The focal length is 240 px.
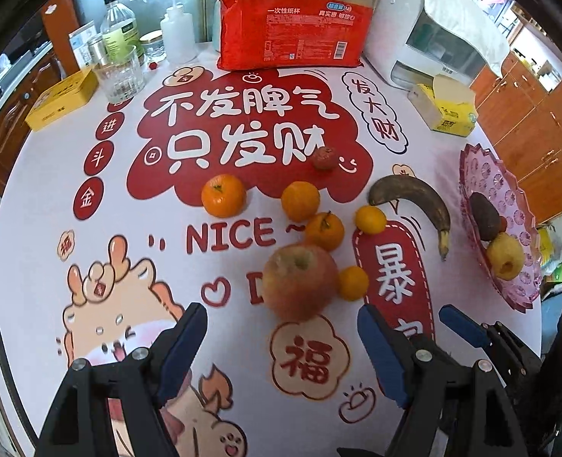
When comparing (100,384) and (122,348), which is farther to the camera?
(122,348)

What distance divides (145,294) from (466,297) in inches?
15.93

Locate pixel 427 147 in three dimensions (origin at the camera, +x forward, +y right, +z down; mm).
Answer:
(339, 256, -147)

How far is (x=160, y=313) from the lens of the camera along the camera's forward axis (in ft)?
0.654

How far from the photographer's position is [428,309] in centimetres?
23.5

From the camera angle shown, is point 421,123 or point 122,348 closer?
point 122,348

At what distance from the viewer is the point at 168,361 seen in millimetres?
68

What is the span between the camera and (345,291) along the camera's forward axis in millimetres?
208

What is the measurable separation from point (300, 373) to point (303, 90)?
1.311ft

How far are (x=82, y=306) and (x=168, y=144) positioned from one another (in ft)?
0.751

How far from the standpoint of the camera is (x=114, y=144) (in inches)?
10.45

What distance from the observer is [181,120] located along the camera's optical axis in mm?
290

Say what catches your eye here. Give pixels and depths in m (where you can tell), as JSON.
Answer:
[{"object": "browned banana", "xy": [419, 200], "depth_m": 0.272}, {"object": "small dark red fruit", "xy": [323, 158], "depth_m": 0.264}, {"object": "white appliance", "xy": [445, 36]}, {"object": "red apple", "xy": [300, 281], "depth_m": 0.174}, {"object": "yellow tin", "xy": [61, 99]}, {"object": "glass", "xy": [122, 76]}]

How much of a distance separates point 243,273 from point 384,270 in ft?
0.508

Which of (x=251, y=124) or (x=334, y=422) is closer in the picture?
(x=334, y=422)

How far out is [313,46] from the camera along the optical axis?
326 mm

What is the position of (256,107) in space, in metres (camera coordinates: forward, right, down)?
(0.313, -0.035, -0.179)

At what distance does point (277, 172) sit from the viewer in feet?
0.897
